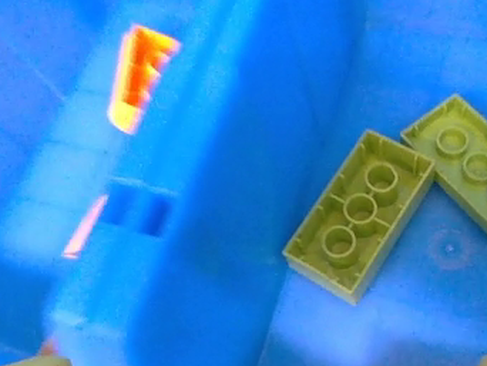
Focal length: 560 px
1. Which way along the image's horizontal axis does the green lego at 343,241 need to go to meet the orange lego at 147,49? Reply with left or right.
left
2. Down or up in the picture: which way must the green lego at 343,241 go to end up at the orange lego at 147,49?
up
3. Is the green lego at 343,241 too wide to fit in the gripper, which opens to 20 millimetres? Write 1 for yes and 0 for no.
1
